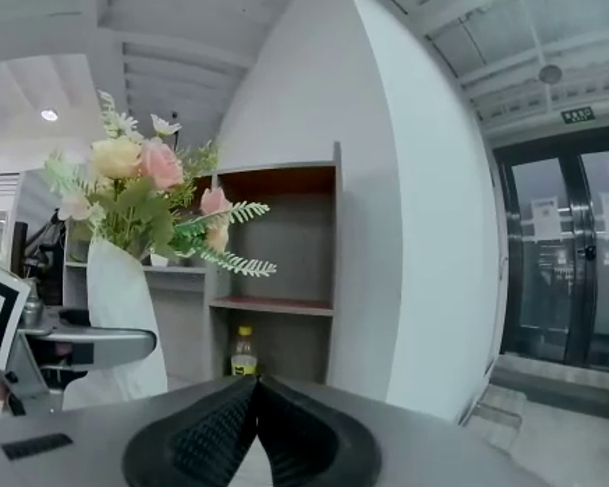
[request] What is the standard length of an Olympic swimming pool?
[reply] 50 metres
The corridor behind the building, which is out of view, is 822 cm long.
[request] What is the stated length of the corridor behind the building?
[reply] 822 cm
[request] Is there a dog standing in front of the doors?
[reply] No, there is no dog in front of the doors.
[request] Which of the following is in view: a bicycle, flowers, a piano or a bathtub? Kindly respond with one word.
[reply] Flowers
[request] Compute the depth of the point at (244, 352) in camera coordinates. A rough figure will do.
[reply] Roughly 428 mm.
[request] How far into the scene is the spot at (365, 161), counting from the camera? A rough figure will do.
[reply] Roughly 538 mm.
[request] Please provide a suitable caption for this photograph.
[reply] A gripper faces an artificial-looking floral arrangement and grey shelving in a bright interior with glass doors.
